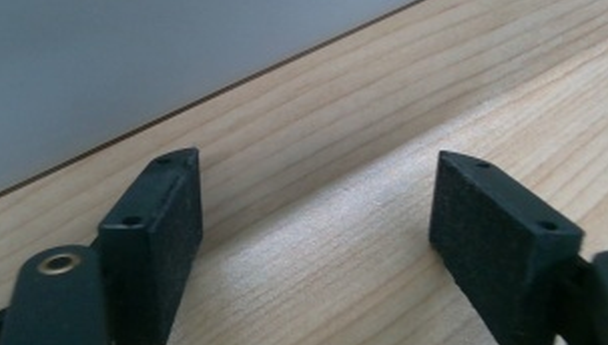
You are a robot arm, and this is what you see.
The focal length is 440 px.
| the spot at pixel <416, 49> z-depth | 13.9cm |
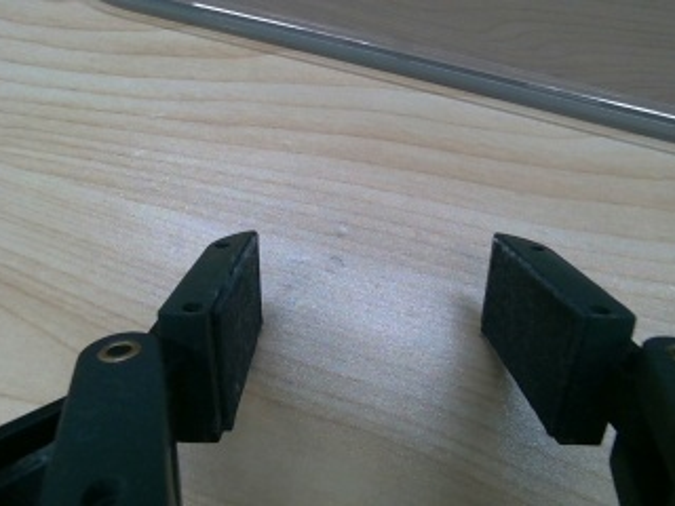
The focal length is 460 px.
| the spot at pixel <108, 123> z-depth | 13.8cm |
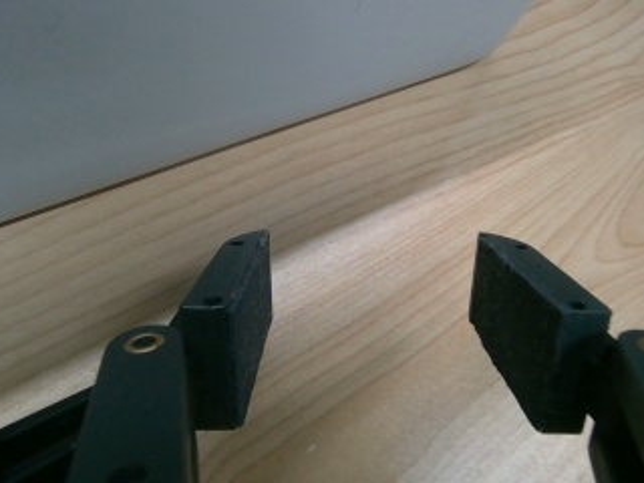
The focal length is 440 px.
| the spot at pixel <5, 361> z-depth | 10.4cm |
